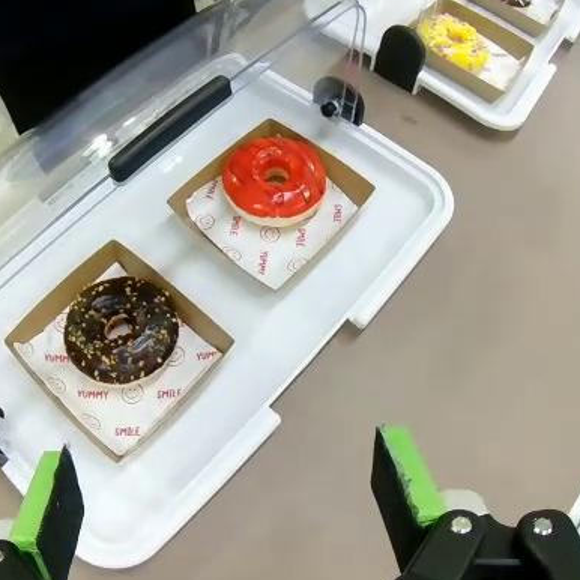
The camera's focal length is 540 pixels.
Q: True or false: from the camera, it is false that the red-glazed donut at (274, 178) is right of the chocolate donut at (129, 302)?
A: False.
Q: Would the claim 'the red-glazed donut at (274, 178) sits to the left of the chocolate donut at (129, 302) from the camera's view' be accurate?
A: No.
